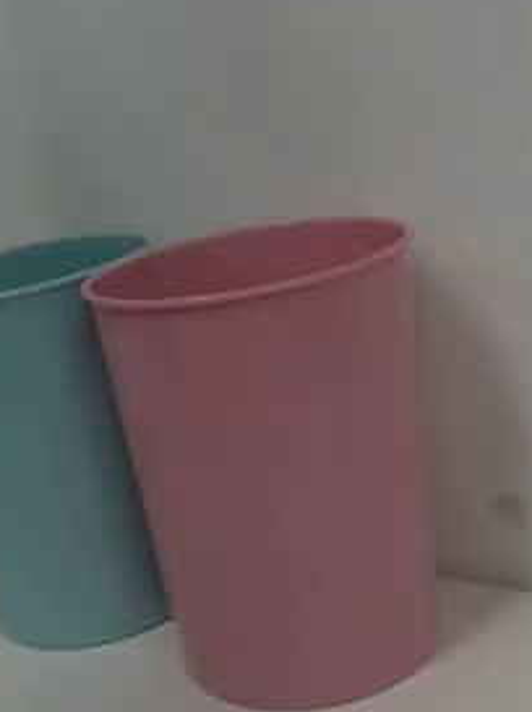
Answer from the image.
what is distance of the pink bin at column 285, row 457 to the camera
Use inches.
18.4 in
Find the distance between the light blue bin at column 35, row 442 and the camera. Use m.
0.563 m
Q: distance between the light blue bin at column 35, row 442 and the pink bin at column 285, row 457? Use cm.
16.6 cm
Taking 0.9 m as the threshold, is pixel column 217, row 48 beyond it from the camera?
nope
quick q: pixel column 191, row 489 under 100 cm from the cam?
yep
